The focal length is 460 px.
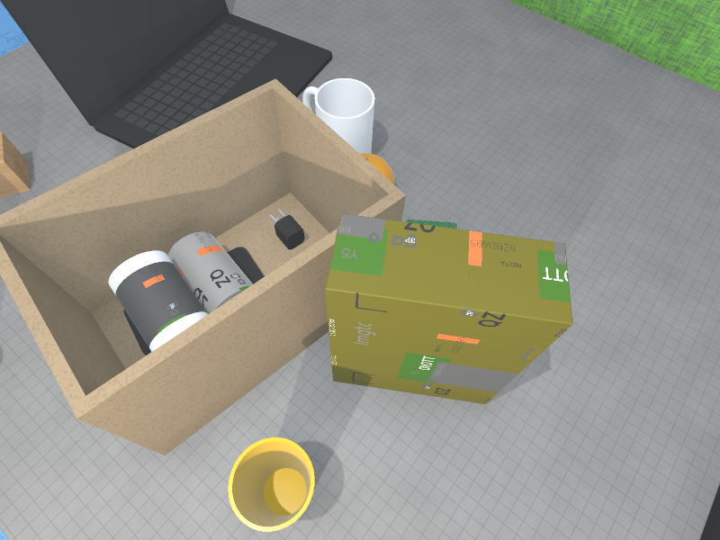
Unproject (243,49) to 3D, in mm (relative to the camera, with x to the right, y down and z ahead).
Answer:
(-191, -360, 747)

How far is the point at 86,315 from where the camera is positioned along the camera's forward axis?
19.24 inches

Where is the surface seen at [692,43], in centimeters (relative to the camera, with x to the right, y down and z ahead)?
(52.8, -36.0, 72.5)

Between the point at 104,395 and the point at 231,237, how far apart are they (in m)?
0.295

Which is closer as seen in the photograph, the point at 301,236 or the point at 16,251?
the point at 16,251

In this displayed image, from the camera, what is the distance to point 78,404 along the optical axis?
0.308 metres

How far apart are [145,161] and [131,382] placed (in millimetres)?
216

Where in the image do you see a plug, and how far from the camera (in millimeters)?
(288,230), 546 millimeters

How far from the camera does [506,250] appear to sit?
32.3 cm

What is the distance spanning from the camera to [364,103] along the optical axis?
609 mm

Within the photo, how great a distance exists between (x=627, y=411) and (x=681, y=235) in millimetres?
267

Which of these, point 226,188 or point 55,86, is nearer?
point 226,188

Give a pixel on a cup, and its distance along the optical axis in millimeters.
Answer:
[271,484], 437 millimeters

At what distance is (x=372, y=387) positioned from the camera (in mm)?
490

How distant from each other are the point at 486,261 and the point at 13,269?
0.362 metres

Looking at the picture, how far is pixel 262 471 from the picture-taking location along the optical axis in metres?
0.415

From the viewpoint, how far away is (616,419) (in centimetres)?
48.0

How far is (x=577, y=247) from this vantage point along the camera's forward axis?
587 mm

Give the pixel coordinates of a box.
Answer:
(441, 307)

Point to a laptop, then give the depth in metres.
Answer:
[158,59], 0.711 metres

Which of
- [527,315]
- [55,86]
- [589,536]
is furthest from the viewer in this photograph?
[55,86]
